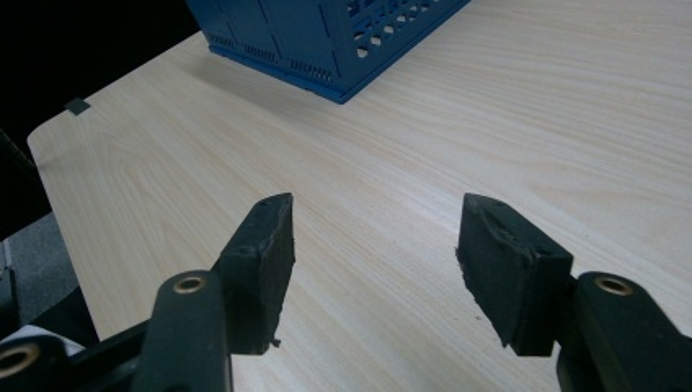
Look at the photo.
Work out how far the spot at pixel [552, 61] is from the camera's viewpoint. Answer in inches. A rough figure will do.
The camera is 11 inches from the spot at pixel [552, 61].
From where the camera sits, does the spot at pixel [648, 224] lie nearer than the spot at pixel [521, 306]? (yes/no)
No
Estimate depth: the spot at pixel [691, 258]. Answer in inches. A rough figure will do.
Close to 6 inches.
